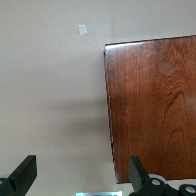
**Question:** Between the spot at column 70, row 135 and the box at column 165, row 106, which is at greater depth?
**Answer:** spot at column 70, row 135

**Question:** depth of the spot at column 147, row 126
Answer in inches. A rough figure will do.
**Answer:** 15

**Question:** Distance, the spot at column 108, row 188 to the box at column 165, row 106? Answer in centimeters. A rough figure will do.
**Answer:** 47

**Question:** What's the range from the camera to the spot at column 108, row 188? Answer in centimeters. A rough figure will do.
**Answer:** 65

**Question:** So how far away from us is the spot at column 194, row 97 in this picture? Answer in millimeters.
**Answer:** 355

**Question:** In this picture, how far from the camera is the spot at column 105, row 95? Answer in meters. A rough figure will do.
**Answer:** 0.57

